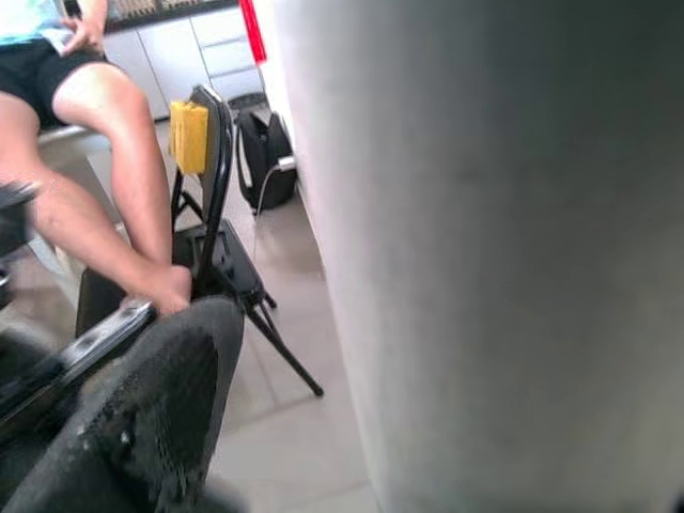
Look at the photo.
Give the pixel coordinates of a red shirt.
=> I can't answer that: there isn't a red shirt in the photo.
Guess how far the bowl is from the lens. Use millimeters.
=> I can't answer that: there isn't a bowl in the photo.
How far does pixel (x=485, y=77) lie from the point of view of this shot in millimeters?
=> 108 millimeters from the camera.
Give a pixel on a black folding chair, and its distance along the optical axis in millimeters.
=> (x=218, y=215), 861 millimeters
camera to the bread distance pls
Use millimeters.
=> I can't see the bread here.
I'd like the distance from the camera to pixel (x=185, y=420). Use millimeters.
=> Maybe 69 millimeters.
